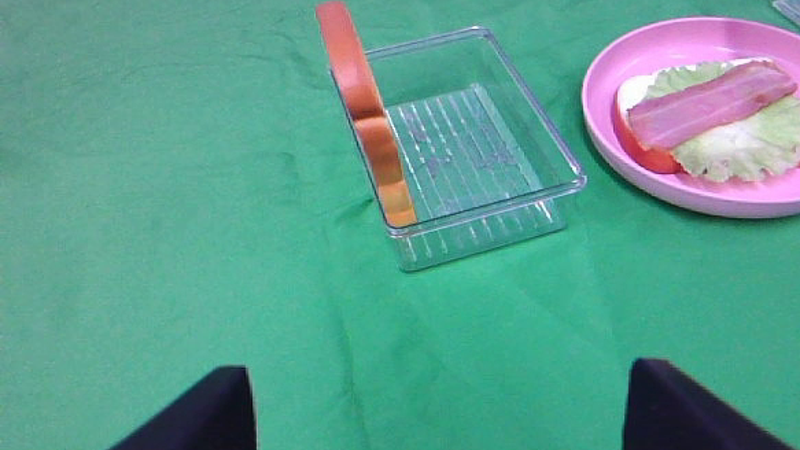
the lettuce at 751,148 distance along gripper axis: 35.7 cm
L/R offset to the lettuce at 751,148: right: 22.3 cm
